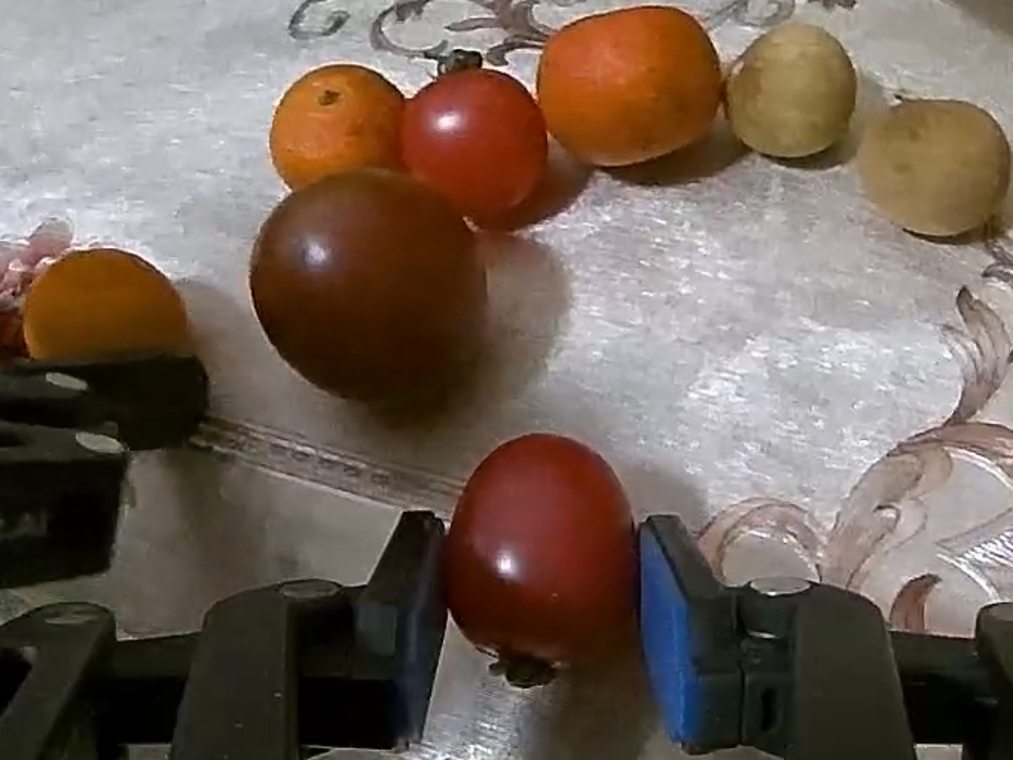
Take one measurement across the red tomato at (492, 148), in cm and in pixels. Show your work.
True size ~ 2.9 cm
Edges: (420, 92), (539, 184)
Size in pixels = sqrt((539 - 420)**2 + (184 - 92)**2) = 150 px
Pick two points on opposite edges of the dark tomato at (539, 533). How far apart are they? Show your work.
True size ~ 2.9 cm
Edges: (539, 435), (539, 661)
Size in pixels = 661 - 435 = 226 px
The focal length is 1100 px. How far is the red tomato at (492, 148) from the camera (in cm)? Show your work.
Depth = focal length * true size / size in pixels = 1100 * 2.9 / 150 = 21.3 cm
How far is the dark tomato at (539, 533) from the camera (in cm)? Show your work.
Depth = focal length * true size / size in pixels = 1100 * 2.9 / 226 = 14.1 cm
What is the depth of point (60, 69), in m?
0.273
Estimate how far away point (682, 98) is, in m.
0.193
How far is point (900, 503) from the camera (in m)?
0.163
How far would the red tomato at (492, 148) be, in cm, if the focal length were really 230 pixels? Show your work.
Depth = focal length * true size / size in pixels = 230 * 2.9 / 150 = 4.4 cm
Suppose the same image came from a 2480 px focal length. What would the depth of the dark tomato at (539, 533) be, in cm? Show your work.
Depth = focal length * true size / size in pixels = 2480 * 2.9 / 226 = 31.8 cm
